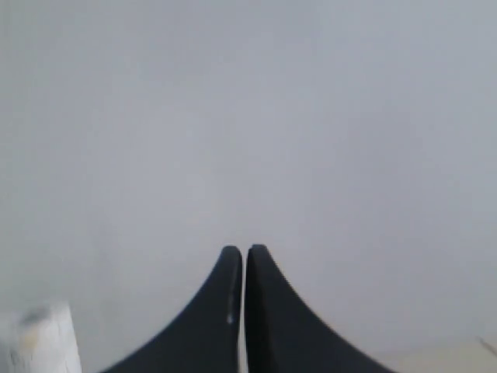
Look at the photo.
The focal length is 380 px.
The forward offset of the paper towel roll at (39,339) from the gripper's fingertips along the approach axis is 18.1 cm.
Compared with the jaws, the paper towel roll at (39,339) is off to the left.
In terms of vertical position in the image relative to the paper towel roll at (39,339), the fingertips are further up.
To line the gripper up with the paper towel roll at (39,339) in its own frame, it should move 19.0 cm left and 20.0 cm down.
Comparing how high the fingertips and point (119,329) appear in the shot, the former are higher.
